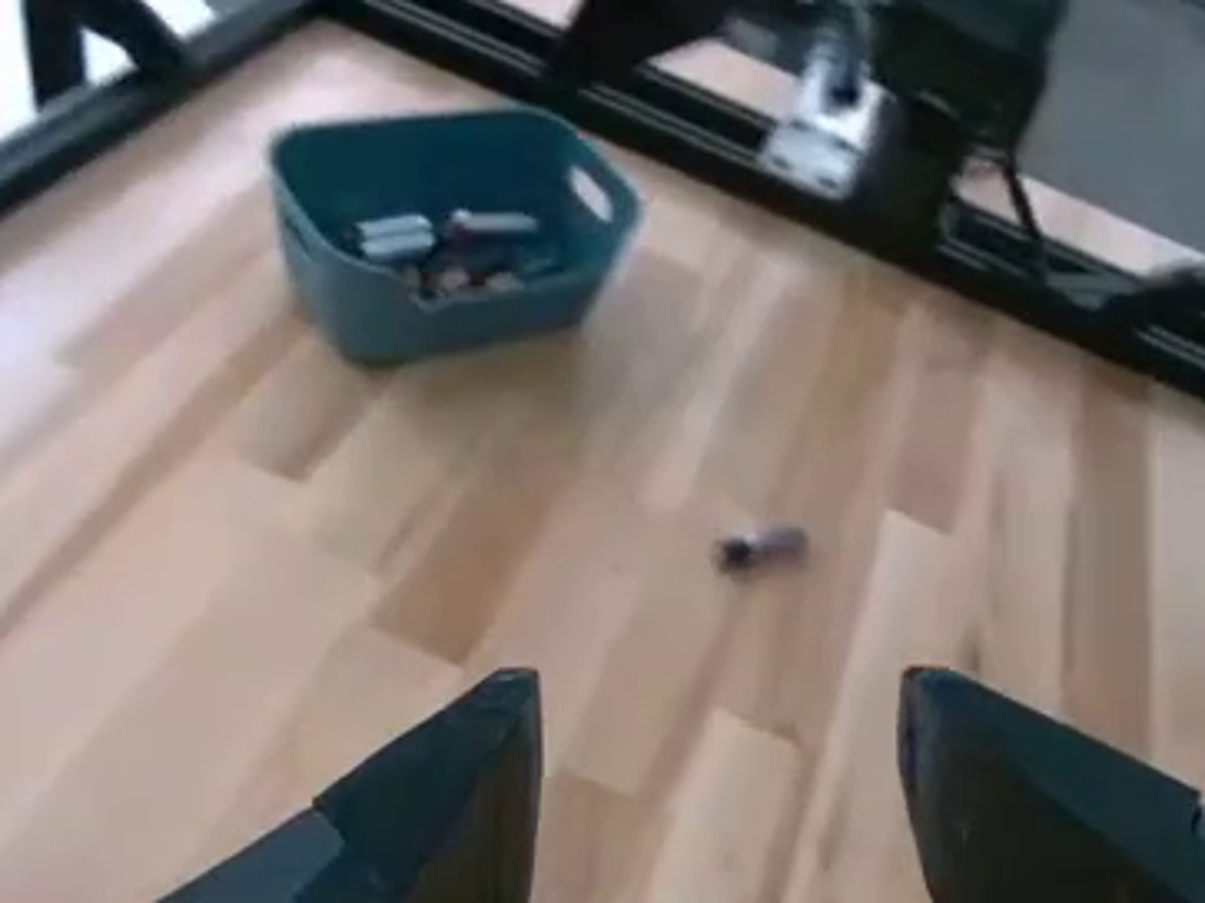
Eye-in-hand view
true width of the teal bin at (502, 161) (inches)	6.4
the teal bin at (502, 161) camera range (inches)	21.1
